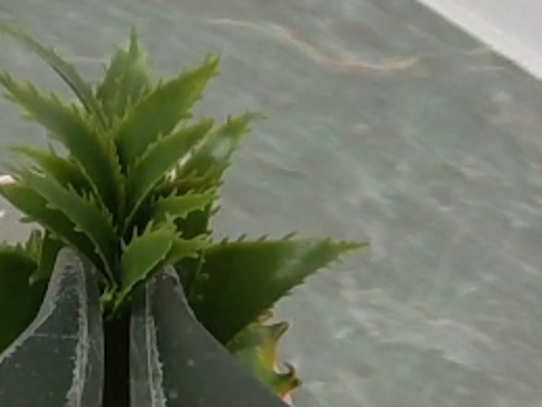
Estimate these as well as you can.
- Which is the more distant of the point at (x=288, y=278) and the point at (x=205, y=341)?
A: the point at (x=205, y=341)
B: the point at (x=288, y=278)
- B
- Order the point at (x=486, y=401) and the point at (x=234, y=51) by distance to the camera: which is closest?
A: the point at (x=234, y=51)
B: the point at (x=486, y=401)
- B
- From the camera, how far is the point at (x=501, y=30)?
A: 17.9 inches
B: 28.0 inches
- B
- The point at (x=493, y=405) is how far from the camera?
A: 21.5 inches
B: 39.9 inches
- A
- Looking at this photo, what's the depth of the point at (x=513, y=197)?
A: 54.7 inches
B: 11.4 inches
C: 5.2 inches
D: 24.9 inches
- D
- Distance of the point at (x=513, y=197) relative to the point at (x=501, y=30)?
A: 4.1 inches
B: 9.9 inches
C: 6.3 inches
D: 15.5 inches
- C
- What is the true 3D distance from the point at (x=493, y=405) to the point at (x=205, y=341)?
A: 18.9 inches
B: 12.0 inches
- A
